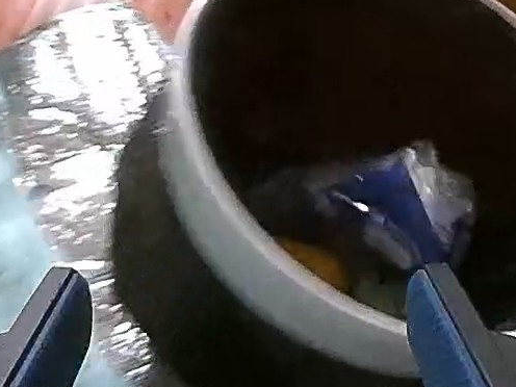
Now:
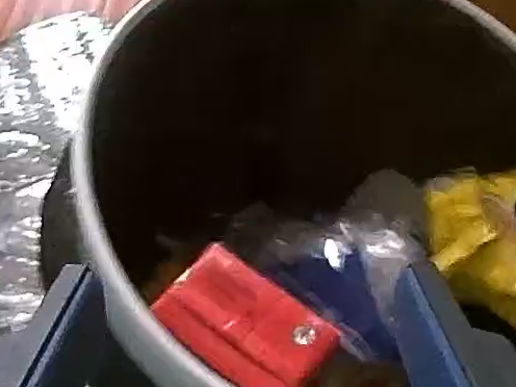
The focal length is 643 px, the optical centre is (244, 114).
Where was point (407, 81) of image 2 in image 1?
[434, 66]
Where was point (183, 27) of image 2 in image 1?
[252, 1]
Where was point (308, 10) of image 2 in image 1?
out of view
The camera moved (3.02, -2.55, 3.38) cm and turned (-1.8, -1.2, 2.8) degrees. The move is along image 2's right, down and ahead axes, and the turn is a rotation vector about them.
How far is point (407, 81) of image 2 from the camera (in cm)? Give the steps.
Match in image 1: (434, 66)
Lens distortion: too large to triangulate
Depth by eye ≈ 29.3 cm
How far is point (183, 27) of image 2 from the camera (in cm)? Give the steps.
Match in image 1: (252, 1)
Lens distortion: small
Without the rotation = (252, 1) rotated by (1.8, 1.2, -2.8) degrees = (259, -21)
Shift in x = 259 - 183 = 76 px
Pixels from centre = 259 - 244 = 15 px
Depth = (focal length * move right - pixels from centre * move ahead) / shift = (643 * 3.02 - 15 * 3.38) / 76 = (1941.86 - 50.7) / 76 = 1891.16 / 76 = 24.9 cm
